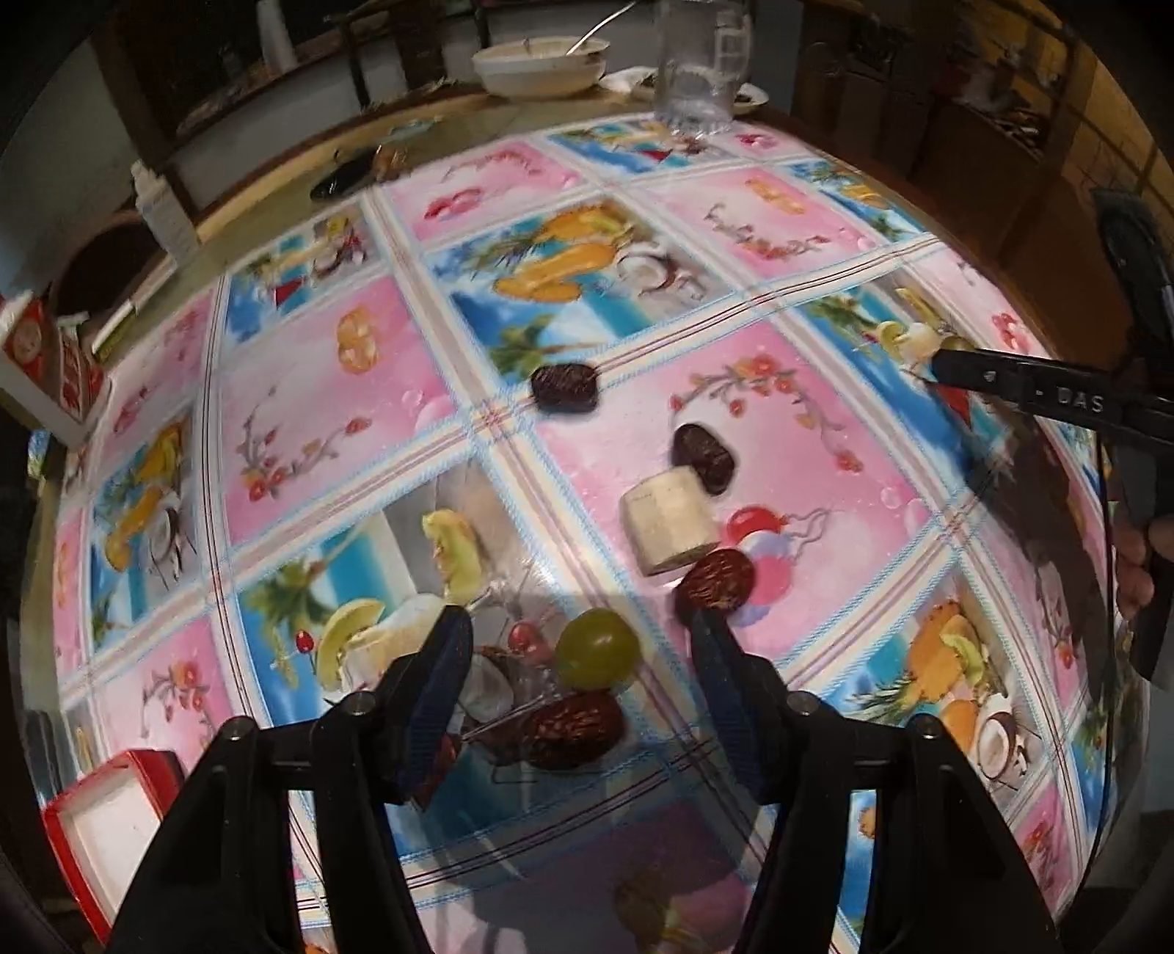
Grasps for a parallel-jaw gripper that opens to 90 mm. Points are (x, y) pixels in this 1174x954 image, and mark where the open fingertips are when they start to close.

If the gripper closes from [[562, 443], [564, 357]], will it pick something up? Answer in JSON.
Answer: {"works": true}

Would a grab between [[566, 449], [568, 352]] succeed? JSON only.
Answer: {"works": true}

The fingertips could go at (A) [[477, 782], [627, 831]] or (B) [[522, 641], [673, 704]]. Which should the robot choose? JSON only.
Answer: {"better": "B", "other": "misses"}

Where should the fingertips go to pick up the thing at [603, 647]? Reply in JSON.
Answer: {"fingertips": [[514, 665], [667, 708]]}

